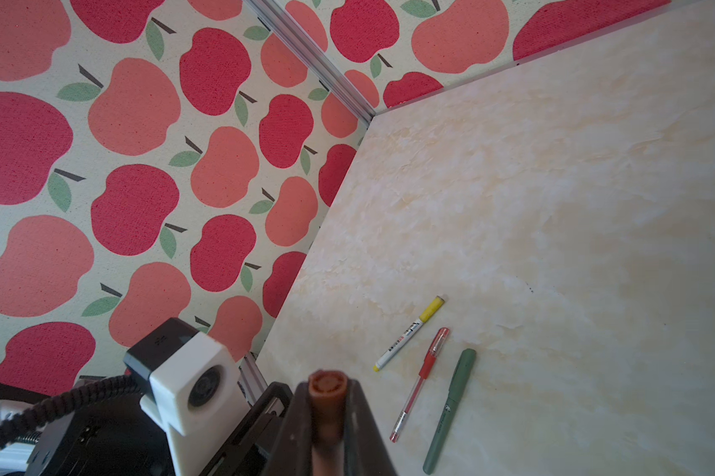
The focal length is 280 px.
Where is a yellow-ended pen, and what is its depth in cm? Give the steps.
Location: (438, 302)
Edges: (374, 370), (442, 298)
Apparent span = √((442 - 374)² + (370 - 298)²) = 99 px
True span ≈ 14.3 cm
Depth = focal length · true span / apparent span = 280 · 14.3 / 99 = 40.4 cm
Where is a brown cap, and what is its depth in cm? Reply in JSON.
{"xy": [327, 382], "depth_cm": 8.6}
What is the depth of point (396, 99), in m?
0.761
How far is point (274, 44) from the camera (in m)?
0.714
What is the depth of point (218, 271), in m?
0.698
